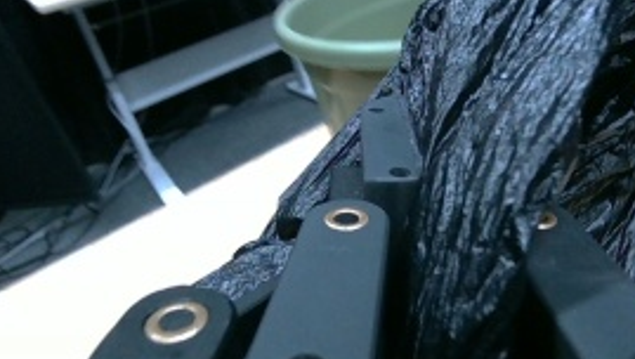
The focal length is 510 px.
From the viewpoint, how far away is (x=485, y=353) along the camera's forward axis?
6.9 centimetres

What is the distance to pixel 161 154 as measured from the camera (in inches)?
87.62

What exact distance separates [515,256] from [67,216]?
2.098m

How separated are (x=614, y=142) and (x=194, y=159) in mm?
2096

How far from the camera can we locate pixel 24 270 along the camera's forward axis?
173.6 centimetres

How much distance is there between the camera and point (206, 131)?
2316 millimetres

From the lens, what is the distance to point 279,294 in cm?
6.5

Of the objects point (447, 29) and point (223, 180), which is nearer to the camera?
point (447, 29)

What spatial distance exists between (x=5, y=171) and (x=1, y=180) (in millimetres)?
53

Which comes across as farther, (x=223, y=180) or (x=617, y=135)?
(x=223, y=180)

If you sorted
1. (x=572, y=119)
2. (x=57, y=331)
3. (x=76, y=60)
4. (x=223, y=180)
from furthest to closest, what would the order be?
(x=76, y=60) → (x=223, y=180) → (x=57, y=331) → (x=572, y=119)

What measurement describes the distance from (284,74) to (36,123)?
1.220m

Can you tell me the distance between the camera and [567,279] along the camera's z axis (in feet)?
0.210

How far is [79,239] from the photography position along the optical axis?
5.944 ft

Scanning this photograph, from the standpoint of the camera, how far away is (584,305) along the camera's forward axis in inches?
2.33

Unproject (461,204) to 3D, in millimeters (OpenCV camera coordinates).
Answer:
(22, 4, 75)

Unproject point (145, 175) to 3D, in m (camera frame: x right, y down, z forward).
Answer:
(-0.653, -0.016, 2.058)

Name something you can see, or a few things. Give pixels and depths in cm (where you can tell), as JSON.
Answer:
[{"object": "bag", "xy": [612, 53]}, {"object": "bucket", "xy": [374, 17], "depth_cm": 39.3}]
